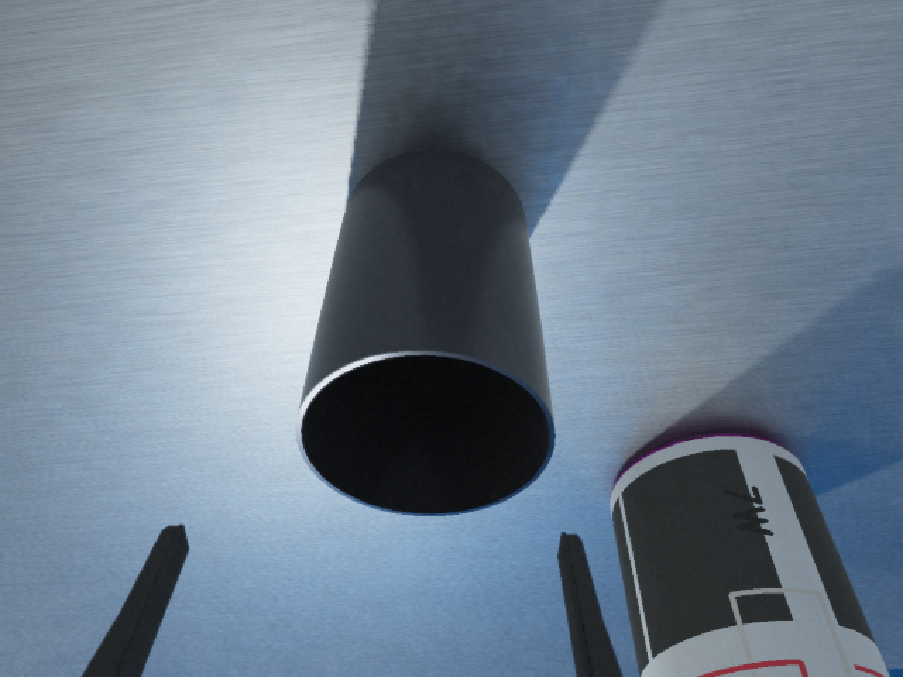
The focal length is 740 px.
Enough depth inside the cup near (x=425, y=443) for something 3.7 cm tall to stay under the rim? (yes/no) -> yes
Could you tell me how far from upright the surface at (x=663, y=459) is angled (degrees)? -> roughly 0 deg
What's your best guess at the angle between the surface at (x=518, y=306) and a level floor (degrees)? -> roughly 89 deg
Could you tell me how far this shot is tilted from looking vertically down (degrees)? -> roughly 43 deg
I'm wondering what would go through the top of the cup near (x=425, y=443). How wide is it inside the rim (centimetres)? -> roughly 5.2 cm
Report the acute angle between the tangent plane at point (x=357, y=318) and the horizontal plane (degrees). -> roughly 90 deg
